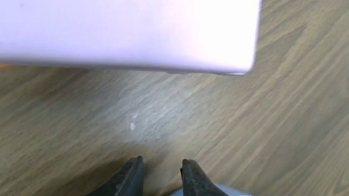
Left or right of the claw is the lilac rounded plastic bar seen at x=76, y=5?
left
